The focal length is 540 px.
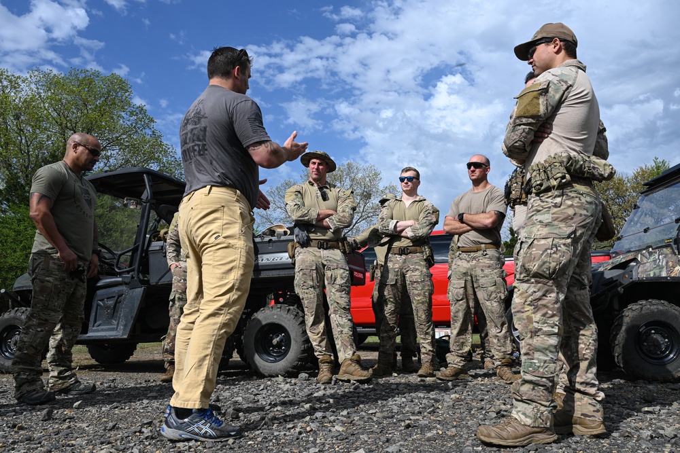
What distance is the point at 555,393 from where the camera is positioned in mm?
3566

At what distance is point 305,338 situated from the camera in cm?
571

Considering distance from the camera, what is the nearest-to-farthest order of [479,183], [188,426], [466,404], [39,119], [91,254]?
[188,426] → [466,404] → [91,254] → [479,183] → [39,119]

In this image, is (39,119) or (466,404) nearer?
(466,404)

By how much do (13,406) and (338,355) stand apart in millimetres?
2763

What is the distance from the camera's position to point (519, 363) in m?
6.14

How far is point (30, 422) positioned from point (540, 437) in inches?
130

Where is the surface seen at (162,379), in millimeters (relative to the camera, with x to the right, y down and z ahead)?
(-1865, 1611, 5719)

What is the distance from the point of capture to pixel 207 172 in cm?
330

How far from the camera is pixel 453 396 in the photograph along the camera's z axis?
4254 millimetres

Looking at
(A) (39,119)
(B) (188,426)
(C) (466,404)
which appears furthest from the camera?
(A) (39,119)

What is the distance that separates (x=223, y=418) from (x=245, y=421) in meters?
0.16

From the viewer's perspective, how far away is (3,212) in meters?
23.0

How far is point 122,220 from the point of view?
27688 millimetres

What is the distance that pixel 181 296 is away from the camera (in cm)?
587

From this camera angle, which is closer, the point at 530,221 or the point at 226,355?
the point at 530,221

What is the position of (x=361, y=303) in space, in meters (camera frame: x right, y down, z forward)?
(0.36, 1.28, 9.03)

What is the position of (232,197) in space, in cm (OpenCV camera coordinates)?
(-64, -18, 326)

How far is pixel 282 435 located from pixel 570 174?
2.21 metres

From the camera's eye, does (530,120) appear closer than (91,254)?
Yes

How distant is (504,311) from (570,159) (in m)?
2.80

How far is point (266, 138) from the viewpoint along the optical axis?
3.25 m

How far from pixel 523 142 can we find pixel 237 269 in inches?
71.6
